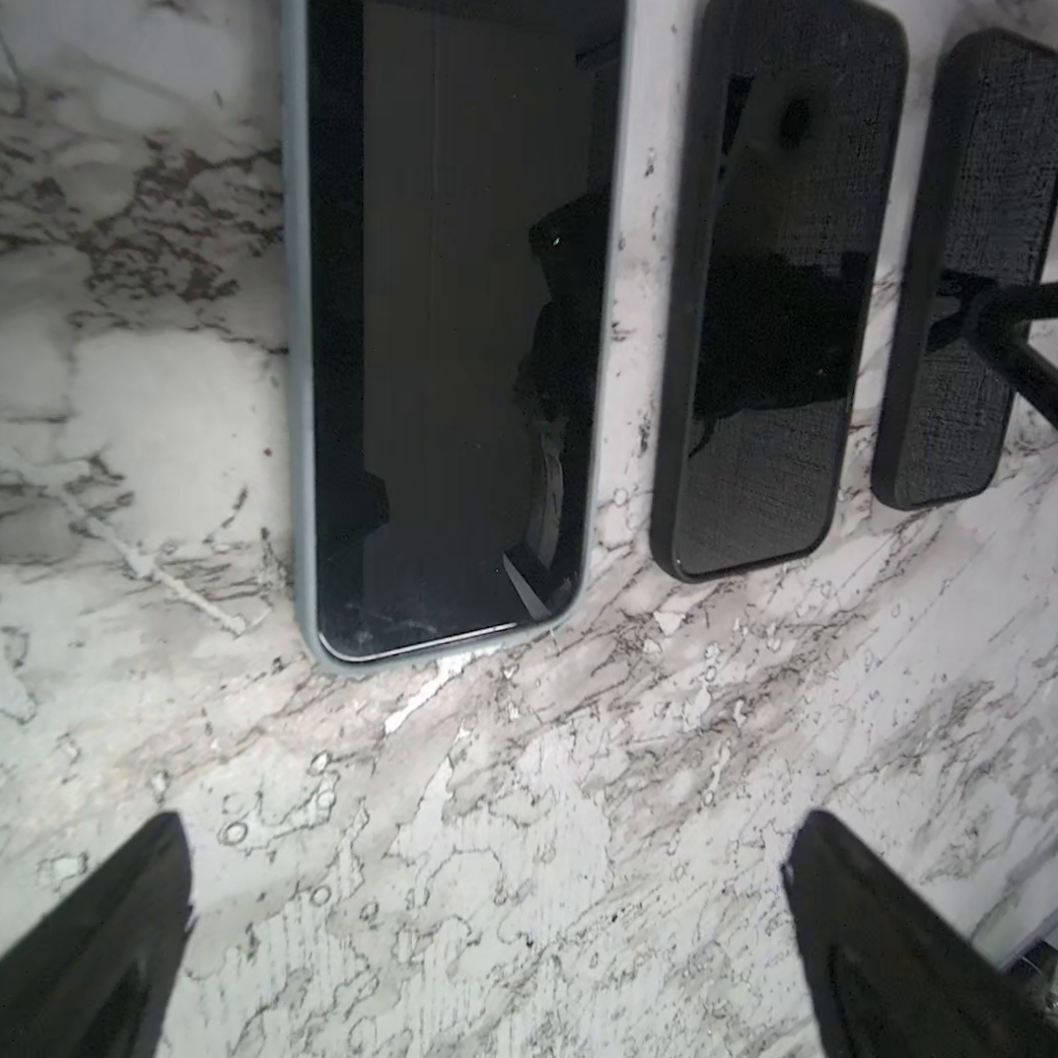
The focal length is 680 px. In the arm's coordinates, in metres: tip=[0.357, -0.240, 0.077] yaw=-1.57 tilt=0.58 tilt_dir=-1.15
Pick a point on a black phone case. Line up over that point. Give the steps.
Black phone case: at (1008, 83)
Going straight down, the gripper lands at: (328, 656)
Offset right in the image ≈ 0.237 m
Offset up in the image ≈ 0.134 m
Image right, in the arm's axes = (cos(yaw), sin(yaw)) = (cos(-1.57), sin(-1.57)) = (0.001, -1.000)
Image up, in the arm's axes = (-sin(yaw), cos(yaw)) = (1.000, 0.001)
Move = offset right × image right + offset up × image up = 0.237 × (0.001, -1.000) + 0.134 × (1.000, 0.001) = (0.134, -0.237) m
Goal = tip + move = (0.357, -0.240) + (0.134, -0.237) = (0.491, -0.477) m
Length of the move = √(0.134² + (-0.237)²) = 0.272 m
Lined up to begin with (within 0.02 m)? 0.272 ≥ 0.02, so no
